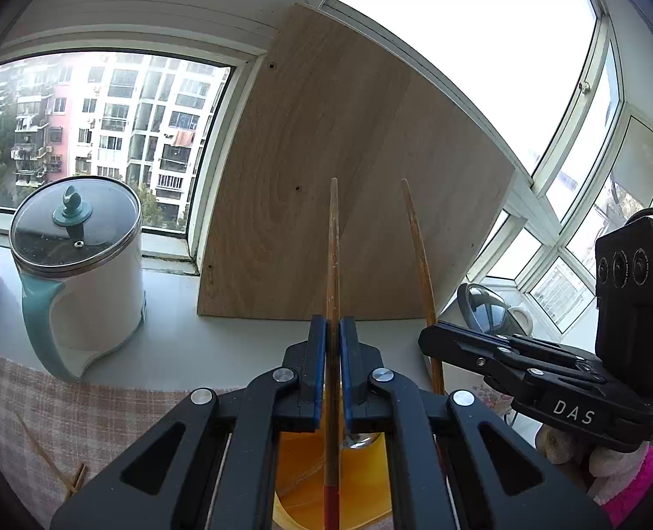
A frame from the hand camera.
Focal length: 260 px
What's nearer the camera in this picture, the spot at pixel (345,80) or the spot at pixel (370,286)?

I'd say the spot at pixel (345,80).

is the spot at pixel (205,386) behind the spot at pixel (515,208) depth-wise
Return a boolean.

False

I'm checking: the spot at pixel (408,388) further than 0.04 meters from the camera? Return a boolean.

True

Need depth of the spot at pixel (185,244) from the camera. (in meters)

The spot at pixel (185,244) sits about 0.400 meters away.

